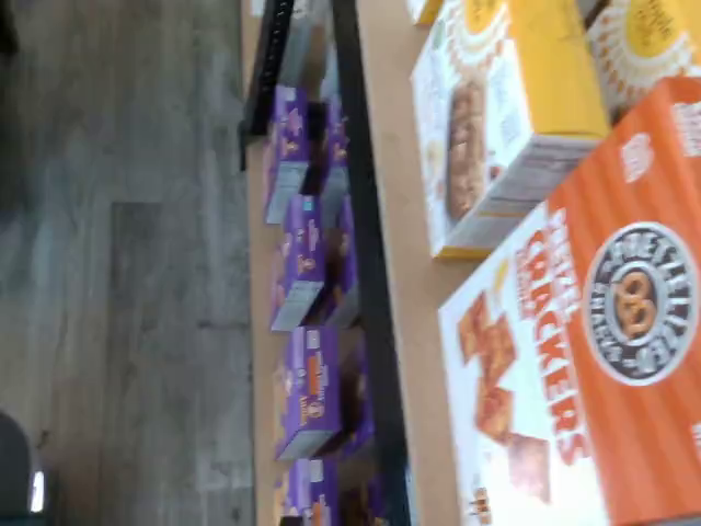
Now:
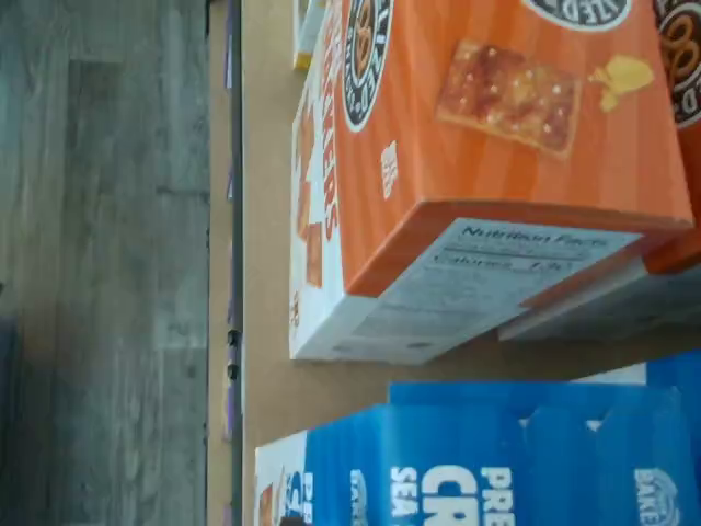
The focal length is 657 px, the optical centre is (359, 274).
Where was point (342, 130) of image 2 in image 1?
[592, 371]
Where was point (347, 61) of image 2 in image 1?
[596, 312]
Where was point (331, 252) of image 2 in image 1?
[573, 477]
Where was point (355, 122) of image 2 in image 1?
[625, 374]
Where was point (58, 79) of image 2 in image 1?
[101, 221]
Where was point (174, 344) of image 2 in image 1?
[217, 485]
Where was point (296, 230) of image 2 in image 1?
[472, 425]
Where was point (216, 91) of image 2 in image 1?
[255, 229]
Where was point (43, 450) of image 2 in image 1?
out of view
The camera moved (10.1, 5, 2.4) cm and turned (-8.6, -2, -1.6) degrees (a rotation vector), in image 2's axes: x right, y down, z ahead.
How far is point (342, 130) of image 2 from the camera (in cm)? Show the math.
Same point in image 1: (592, 371)
Lens distortion: small
With the camera's turn undone = (592, 371) rotated by (8.6, 2, 1.6) degrees = (614, 279)
Parallax in x = 614 − 342 = 272 px
Pixels from centre = 614 − 359 = 255 px
Depth = (focal length × move right − pixels from centre × move ahead) / parallax = (657 × 10.1 − 255 × 2.4) / 272 = (6635.7 − 612) / 272 = 6023.7 / 272 = 22.1 cm
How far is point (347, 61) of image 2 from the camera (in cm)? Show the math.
Same point in image 1: (596, 312)
Lens distortion: small
With the camera's turn undone = (596, 312) rotated by (8.6, 2, 1.6) degrees = (623, 220)
Parallax in x = 623 − 347 = 276 px
Pixels from centre = 623 − 359 = 264 px
Depth = (focal length × move right − pixels from centre × move ahead) / parallax = (657 × 10.1 − 264 × 2.4) / 276 = (6635.7 − 633.6) / 276 = 6002.1 / 276 = 21.7 cm
